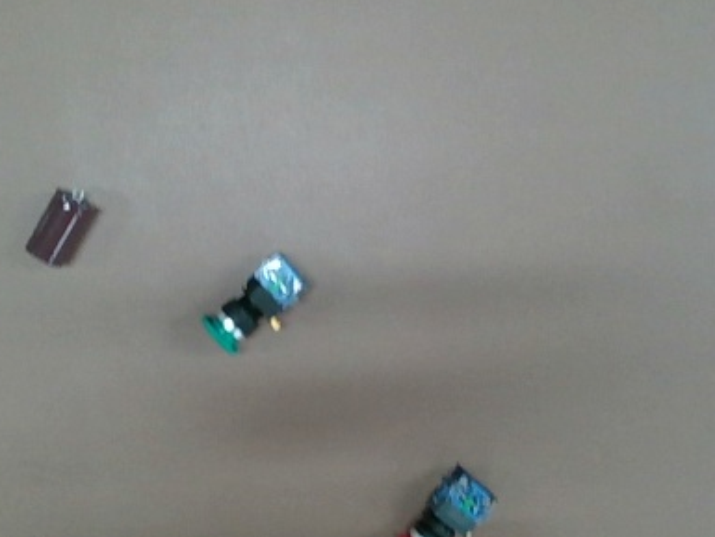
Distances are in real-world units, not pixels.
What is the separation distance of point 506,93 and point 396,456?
0.942ft

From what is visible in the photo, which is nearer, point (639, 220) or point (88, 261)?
point (88, 261)

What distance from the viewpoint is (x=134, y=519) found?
548 millimetres

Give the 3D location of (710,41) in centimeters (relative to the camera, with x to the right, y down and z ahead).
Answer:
(25.9, -16.6, 55.4)

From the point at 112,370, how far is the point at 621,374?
0.395 meters

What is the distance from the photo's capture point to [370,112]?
1.758 ft

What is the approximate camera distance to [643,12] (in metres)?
0.548

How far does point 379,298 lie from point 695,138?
10.42 inches

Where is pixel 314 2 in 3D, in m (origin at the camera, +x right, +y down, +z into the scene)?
(-0.032, -0.191, 0.525)

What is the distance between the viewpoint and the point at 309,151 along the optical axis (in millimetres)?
535

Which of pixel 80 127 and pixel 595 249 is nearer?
pixel 80 127

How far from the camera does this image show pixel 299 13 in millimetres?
525

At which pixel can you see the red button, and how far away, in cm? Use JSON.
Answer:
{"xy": [442, 519], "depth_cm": 54.3}

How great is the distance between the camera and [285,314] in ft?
1.783

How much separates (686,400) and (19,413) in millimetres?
521

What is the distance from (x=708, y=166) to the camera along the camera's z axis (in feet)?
1.847

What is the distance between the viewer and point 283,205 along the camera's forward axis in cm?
53.6
